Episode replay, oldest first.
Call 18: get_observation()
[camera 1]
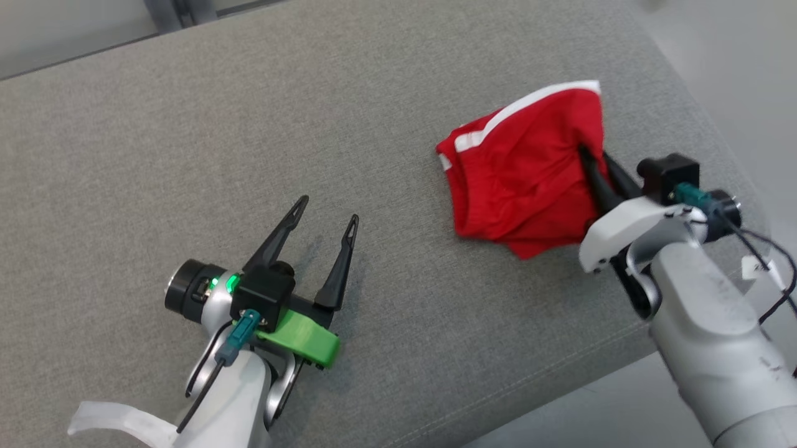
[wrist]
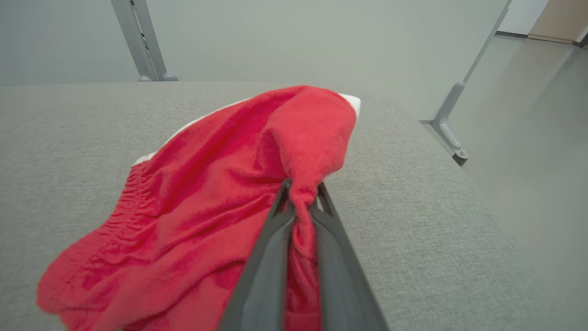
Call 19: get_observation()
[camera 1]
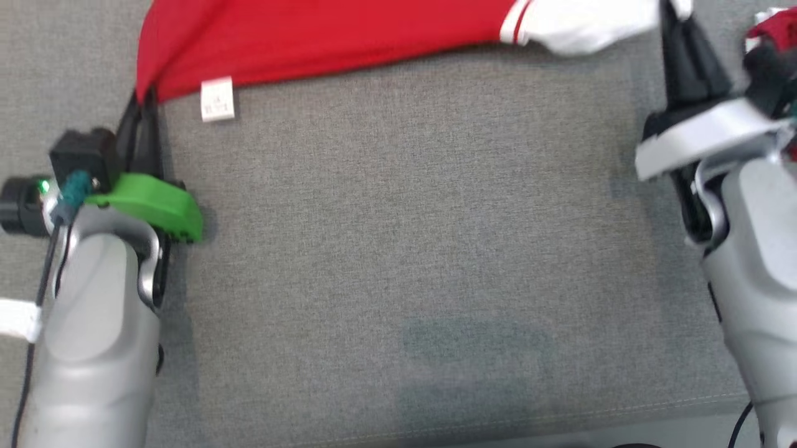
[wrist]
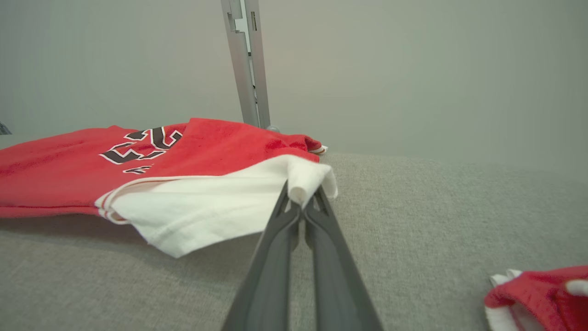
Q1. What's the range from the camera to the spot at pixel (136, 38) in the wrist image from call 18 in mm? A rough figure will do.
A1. About 574 mm from the camera.

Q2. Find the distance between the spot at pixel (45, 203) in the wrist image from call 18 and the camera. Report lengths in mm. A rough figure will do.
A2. About 173 mm from the camera.

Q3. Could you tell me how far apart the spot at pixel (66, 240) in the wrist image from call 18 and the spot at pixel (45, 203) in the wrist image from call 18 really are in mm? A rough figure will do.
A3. Approximately 46 mm.

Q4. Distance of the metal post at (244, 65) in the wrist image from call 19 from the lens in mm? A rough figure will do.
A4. It's 537 mm away.

